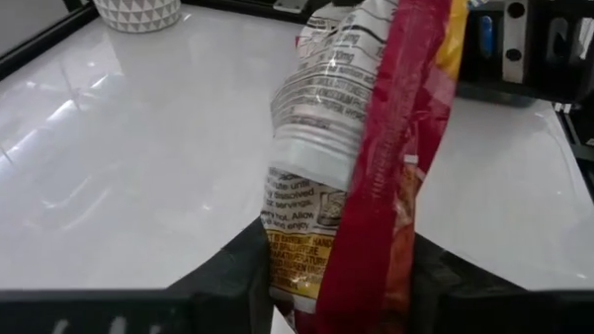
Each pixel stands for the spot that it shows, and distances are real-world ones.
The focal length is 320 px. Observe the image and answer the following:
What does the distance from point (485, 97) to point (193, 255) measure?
16.69 inches

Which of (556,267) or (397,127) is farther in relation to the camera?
(556,267)

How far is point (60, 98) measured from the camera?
401 mm

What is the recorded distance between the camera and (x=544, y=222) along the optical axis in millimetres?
313

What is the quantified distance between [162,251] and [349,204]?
9.70 inches

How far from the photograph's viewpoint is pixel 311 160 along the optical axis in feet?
0.264

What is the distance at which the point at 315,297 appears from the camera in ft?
0.257

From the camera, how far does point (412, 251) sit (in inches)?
2.88

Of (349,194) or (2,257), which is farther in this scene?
(2,257)

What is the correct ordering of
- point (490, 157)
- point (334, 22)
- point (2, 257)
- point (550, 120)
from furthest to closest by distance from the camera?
point (550, 120)
point (490, 157)
point (2, 257)
point (334, 22)

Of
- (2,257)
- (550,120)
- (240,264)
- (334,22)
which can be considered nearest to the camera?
(240,264)

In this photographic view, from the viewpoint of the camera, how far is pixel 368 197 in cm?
7.5

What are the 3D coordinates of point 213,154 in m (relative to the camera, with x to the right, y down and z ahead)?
(-0.092, -0.013, 0.353)

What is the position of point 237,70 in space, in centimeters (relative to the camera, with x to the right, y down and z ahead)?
(-8.6, -13.8, 46.2)

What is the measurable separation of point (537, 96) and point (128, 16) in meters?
0.542

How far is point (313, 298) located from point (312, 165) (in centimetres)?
3.3

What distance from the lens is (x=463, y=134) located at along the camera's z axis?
0.396 metres

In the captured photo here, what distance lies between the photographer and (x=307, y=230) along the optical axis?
0.267ft

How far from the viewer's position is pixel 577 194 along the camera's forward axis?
0.340 meters

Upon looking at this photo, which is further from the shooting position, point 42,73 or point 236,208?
point 42,73

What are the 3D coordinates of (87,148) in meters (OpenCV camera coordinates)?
(-0.232, -0.020, 0.349)

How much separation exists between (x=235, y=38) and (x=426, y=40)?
0.496m

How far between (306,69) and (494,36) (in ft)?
0.375
